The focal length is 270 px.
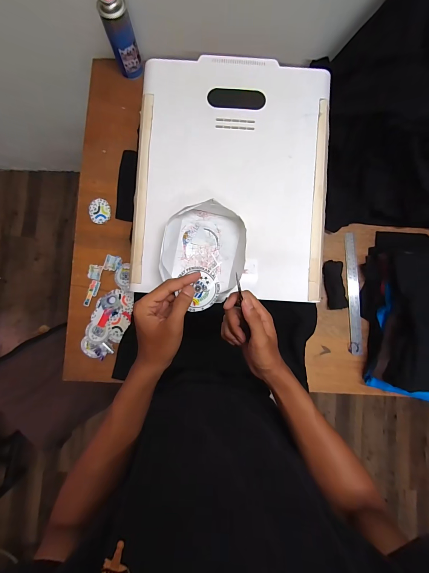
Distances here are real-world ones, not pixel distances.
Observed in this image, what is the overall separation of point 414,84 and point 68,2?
1.807 meters

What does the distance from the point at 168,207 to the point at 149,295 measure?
10.63 inches

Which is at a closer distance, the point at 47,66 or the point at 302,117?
the point at 302,117

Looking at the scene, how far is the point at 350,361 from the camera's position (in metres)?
0.712

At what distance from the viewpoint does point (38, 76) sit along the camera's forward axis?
4.932ft

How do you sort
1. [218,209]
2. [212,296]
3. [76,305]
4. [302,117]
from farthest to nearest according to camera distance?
1. [76,305]
2. [302,117]
3. [218,209]
4. [212,296]

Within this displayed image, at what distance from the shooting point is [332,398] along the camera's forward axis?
4.764 feet

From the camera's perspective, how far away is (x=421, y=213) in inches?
25.46

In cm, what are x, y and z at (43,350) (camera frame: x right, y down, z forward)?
(-58.4, 21.7, 90.8)

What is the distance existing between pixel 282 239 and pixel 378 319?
34.5 centimetres

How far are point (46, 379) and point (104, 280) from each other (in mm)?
478

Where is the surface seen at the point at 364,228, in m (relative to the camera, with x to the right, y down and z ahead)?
(0.407, -0.158, 0.719)

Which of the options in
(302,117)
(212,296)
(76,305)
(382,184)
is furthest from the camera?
(76,305)

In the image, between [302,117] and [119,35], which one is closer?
[302,117]

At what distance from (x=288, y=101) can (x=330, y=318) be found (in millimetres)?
523

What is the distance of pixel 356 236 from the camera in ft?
2.351

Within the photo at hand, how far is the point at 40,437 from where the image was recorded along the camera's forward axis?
2.977 ft

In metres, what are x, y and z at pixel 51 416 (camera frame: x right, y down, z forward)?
(-0.554, 0.440, 0.902)

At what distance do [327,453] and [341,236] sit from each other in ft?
1.778

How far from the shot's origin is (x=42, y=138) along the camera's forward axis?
1.654 meters

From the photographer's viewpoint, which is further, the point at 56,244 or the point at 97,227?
the point at 56,244

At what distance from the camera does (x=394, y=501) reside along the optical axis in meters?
1.443

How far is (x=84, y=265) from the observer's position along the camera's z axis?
71.9 centimetres
